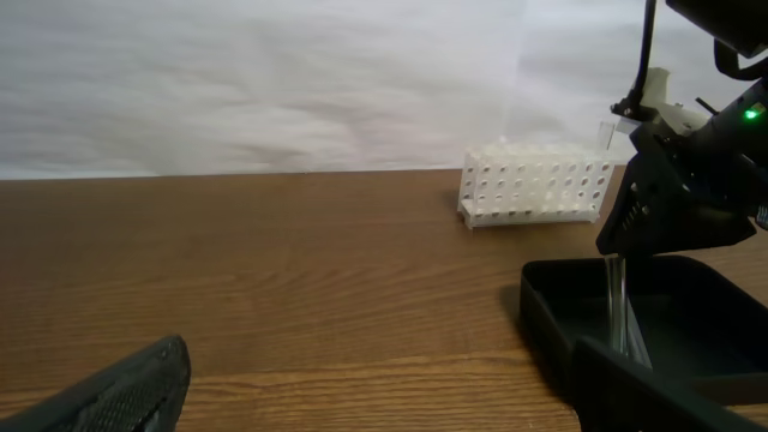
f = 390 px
[request] Is the black tray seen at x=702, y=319 still farther away than 4.1 in along the line the tool tip is pointing?
[reply] yes
[request] Right or left: which way to slide the gripper toward the black tray?
[reply] right
